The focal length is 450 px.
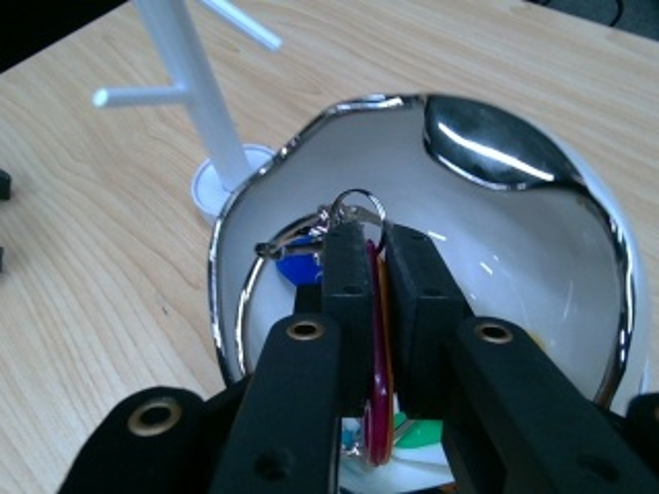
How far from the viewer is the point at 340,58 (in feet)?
1.134

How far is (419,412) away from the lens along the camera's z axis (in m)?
0.084

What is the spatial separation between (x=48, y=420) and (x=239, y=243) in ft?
0.485

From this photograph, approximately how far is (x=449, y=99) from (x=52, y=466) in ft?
0.762

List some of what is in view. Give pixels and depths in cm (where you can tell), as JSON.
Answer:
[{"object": "blue tag", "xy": [299, 266], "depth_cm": 18.7}, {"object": "chrome-rimmed bowl", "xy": [519, 206], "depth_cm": 14.7}, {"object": "red key tag", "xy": [375, 410], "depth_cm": 8.6}, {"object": "white peg stand", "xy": [200, 101], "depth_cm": 21.2}, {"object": "metal key ring", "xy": [355, 206]}]

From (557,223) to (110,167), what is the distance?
294 millimetres

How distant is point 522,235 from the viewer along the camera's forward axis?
153 millimetres

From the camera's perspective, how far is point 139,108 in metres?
0.350

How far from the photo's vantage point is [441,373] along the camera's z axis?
0.082 meters

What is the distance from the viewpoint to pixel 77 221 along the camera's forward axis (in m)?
0.293

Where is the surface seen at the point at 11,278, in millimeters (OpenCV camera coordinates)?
(-196, 20, 275)

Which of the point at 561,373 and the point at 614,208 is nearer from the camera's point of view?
the point at 561,373

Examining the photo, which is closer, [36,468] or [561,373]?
[561,373]

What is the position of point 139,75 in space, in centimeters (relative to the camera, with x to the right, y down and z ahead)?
(-15.9, -14.4, 37.5)

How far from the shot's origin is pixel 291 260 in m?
0.187

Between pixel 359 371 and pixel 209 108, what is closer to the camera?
pixel 359 371

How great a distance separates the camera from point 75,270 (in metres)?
0.270

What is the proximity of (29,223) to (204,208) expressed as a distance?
133 mm
